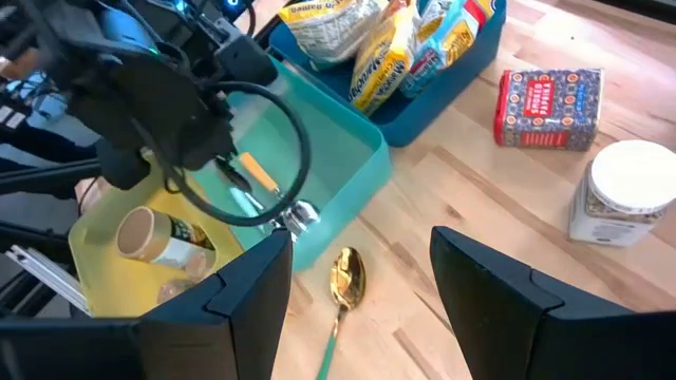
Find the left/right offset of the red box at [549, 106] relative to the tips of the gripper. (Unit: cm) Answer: Something like 18.1 cm right.
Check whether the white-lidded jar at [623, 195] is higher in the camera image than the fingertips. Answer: Yes.
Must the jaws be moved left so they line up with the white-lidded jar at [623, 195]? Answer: no
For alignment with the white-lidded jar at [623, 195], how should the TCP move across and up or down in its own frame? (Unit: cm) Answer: Move 16.3 cm right and 2.1 cm down.
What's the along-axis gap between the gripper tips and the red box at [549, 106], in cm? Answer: Roughly 21.7 cm.
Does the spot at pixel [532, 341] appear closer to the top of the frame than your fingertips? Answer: No.
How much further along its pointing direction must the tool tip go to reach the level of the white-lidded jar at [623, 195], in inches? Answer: Close to 3.7 in.
